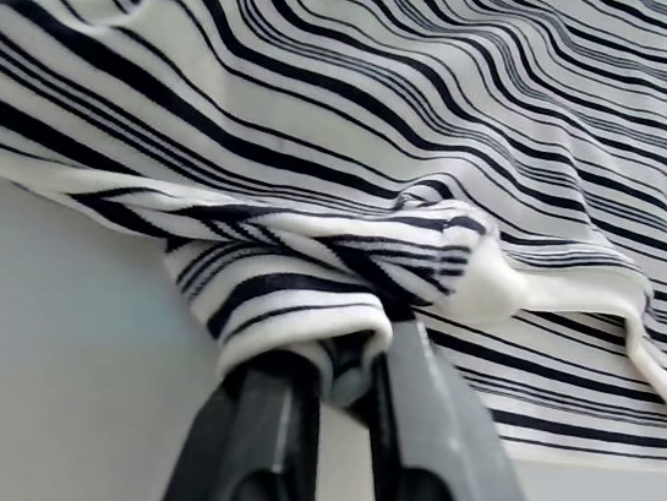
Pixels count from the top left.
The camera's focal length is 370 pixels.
<question>If you stretched a string from the point at [632, 458] straight to the point at [655, 410], how long would it be?
A: 0.4 inches
B: 1.9 inches
C: 0.9 inches
D: 4.0 inches</question>
<answer>C</answer>
<question>How far off is the point at [575, 426] from whoever took this picture?
A: 5.2 inches
B: 10.8 inches</question>
<answer>A</answer>
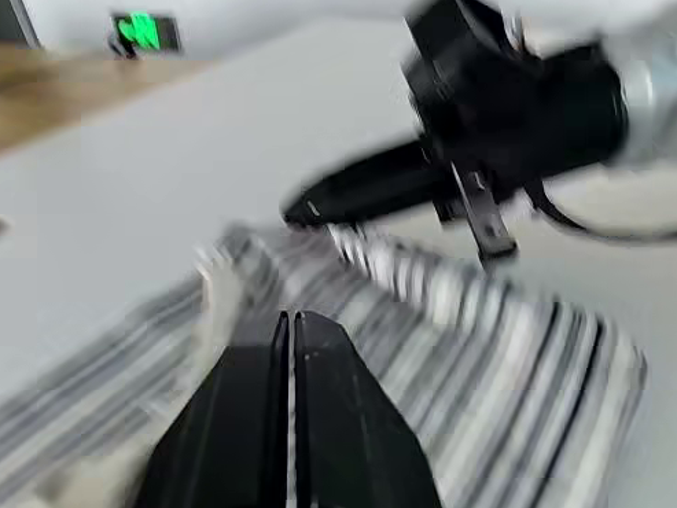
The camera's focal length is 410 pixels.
<question>If you stretched a string from the point at [563, 91] straight to the point at [457, 462], how long would it be?
A: 6.2 inches
B: 12.0 inches</question>
<answer>A</answer>
<question>How far off is the point at [457, 462] from whoever took this picture?
A: 6.8 inches
B: 13.5 inches</question>
<answer>A</answer>
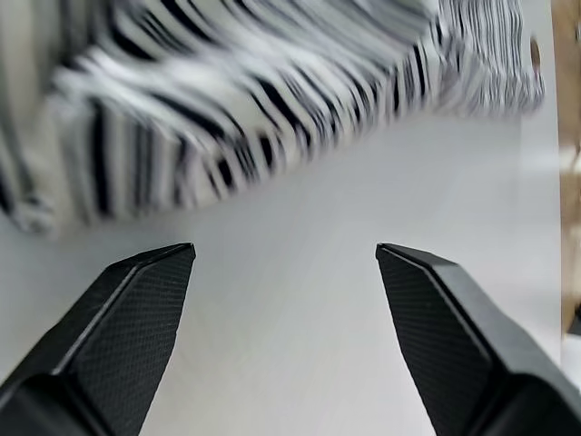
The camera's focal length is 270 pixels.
<question>If you stretched a string from the point at [482, 317] straight to the point at [419, 384], how long would it be?
A: 1.1 inches
B: 0.5 inches</question>
<answer>A</answer>
<question>How far off is the point at [122, 348] from whoever took this picture?
A: 2.4 inches
B: 6.5 inches
C: 10.6 inches
D: 3.9 inches</question>
<answer>A</answer>
